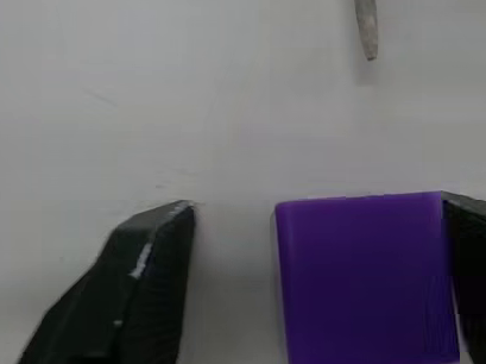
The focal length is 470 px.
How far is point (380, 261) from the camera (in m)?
0.083
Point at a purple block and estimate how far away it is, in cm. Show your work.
Pixel: (366, 282)
Edges: (282, 291), (449, 275)
Size in pixels = √((449 − 282)² + (291 − 275)²) = 168 px
True size ≈ 3.0 cm
Depth = focal length × true size ÷ size in pixels = 470 × 3.0 ÷ 168 = 8.4 cm
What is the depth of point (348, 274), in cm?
8.3
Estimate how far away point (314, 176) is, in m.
0.105
